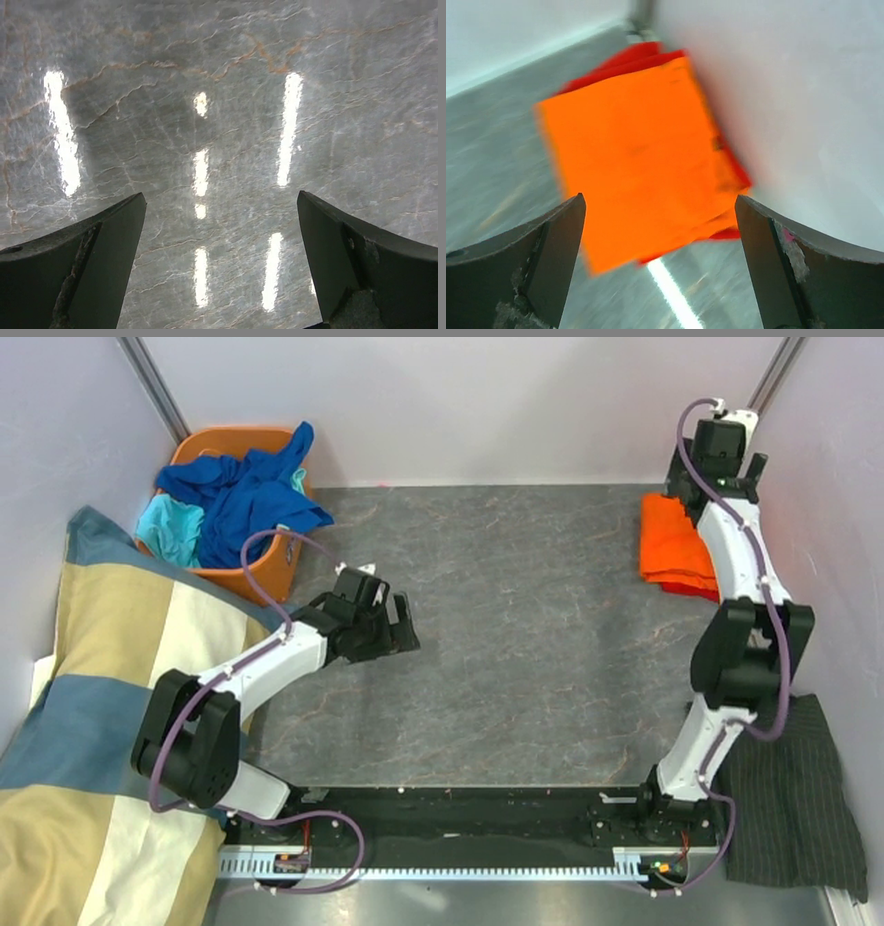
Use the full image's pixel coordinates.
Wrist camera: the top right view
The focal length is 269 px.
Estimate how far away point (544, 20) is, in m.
0.327
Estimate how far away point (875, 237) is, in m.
0.237
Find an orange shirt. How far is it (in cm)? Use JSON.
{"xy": [637, 158], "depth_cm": 32.8}
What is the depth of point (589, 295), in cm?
33.3
